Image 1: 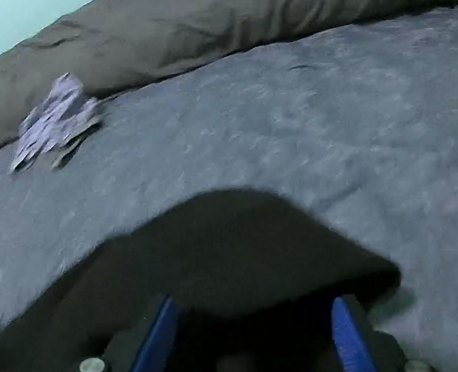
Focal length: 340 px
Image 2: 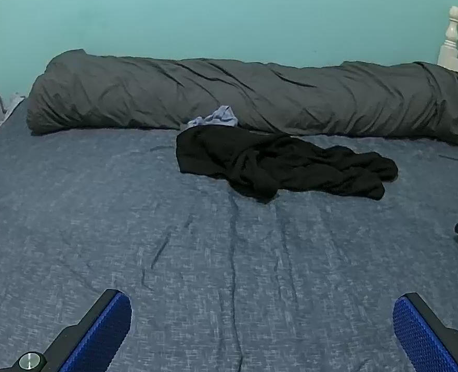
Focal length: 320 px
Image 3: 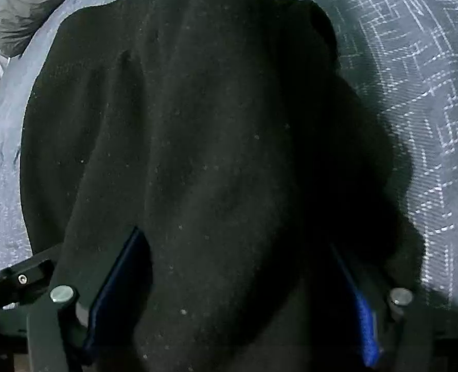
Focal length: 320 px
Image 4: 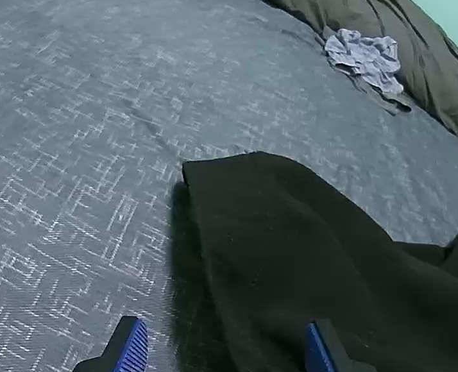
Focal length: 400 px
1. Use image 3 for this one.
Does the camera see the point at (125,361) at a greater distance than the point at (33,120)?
no
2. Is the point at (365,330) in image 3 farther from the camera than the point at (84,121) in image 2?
no
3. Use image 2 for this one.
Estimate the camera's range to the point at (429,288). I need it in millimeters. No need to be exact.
525 millimetres
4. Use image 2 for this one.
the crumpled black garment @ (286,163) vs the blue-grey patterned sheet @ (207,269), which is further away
the crumpled black garment
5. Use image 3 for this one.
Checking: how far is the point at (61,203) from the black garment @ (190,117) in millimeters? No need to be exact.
125 millimetres
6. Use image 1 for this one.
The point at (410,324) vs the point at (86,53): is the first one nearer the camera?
yes
